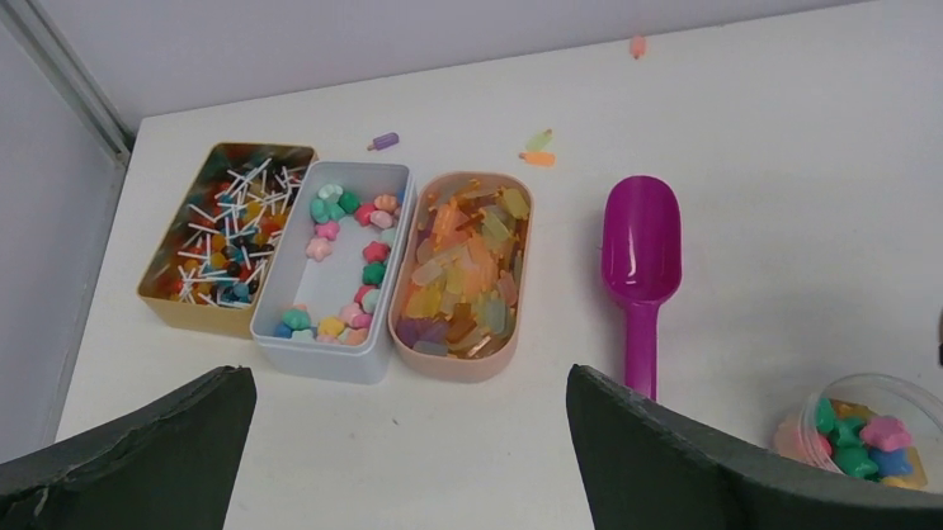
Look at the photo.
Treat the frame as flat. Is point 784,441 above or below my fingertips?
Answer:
below
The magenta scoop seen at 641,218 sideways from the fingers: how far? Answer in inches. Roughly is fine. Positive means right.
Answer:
+7
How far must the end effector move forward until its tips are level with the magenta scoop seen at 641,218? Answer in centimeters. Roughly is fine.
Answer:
26
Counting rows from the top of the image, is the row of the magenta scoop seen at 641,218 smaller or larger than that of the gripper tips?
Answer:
smaller
